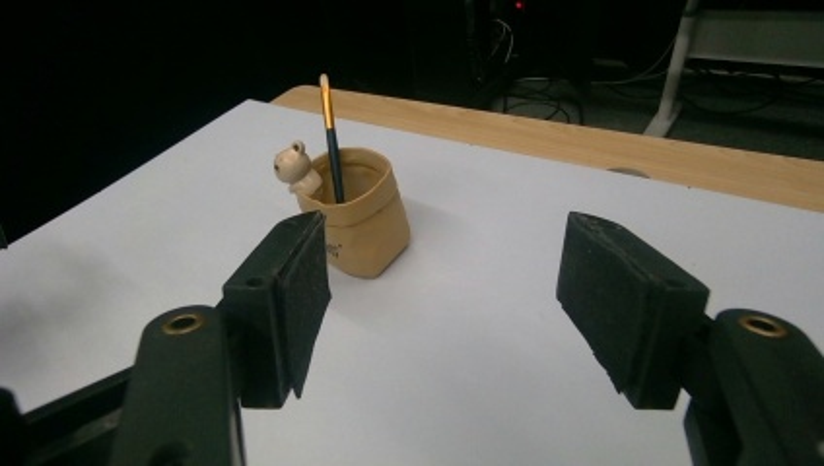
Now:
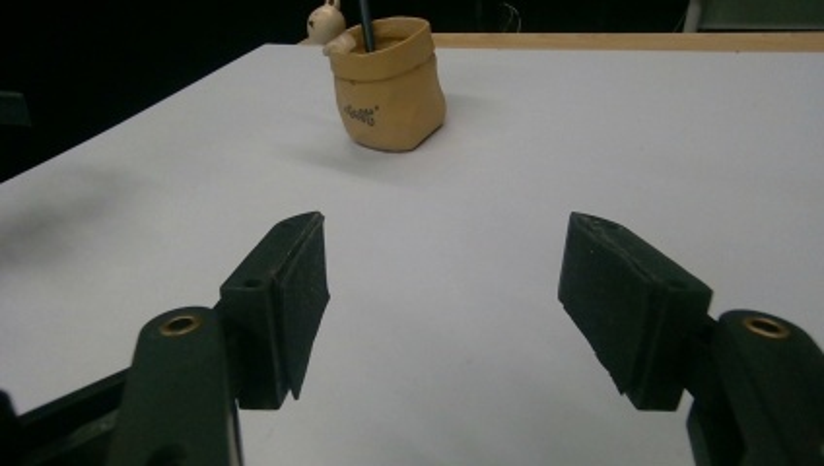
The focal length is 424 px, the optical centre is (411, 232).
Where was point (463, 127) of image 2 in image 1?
[427, 250]
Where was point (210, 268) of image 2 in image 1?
hidden
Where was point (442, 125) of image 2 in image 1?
[406, 246]
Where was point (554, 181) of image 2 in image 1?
[503, 338]
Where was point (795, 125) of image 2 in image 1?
[727, 294]
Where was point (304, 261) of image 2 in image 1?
on the gripper
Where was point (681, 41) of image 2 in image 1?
[645, 145]
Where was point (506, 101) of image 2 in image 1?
[470, 220]
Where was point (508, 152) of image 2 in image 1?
[465, 291]
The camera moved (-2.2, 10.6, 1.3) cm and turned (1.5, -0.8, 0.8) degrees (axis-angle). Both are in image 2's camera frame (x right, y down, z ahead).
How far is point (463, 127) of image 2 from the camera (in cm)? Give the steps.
Same point in image 1: (427, 250)
Lens distortion: small
Without the rotation = (427, 250) rotated by (-1.5, 0.8, -0.8) degrees = (433, 261)
Disparity in y = 261 - 127 = 134 px
Pixels from centre = 261 - 232 = 29 px
Depth = (focal length * move down - pixels from centre * move ahead) / disparity = (424 * 10.6 - 29 * 1.3) / 134 = (4494.4 - 37.7) / 134 = 4456.7 / 134 = 33.3 cm
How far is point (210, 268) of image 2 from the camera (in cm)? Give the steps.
Same point in image 1: hidden, so can't triangulate
Depth ~ 26.9 cm
